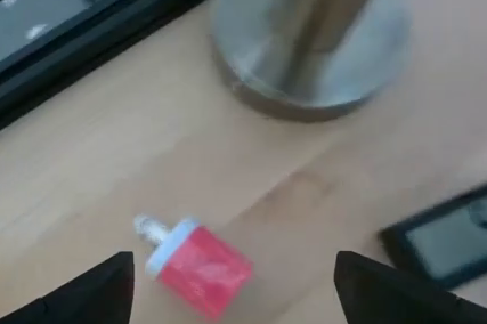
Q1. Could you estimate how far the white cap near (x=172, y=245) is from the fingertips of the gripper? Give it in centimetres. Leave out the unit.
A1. 3.6

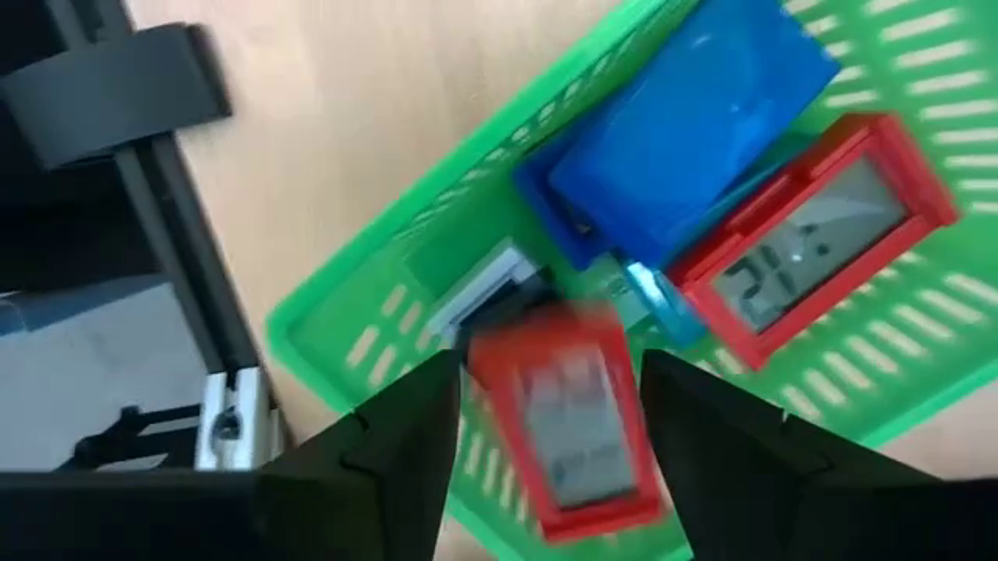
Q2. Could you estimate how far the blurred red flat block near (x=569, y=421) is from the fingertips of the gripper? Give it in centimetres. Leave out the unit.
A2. 1.2

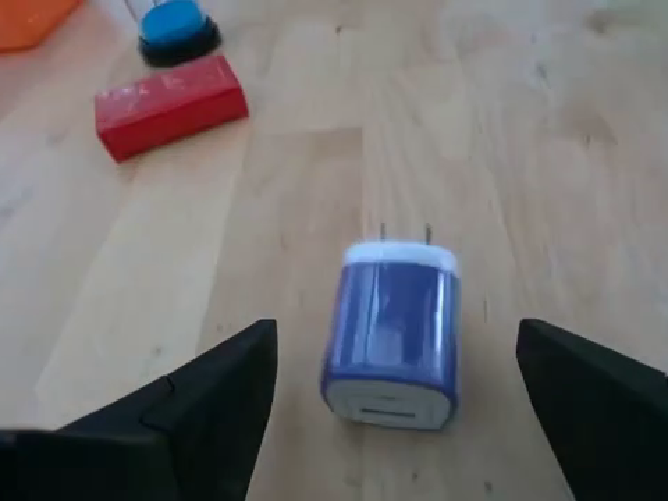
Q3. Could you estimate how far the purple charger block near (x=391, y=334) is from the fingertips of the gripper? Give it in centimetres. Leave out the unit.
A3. 1.9

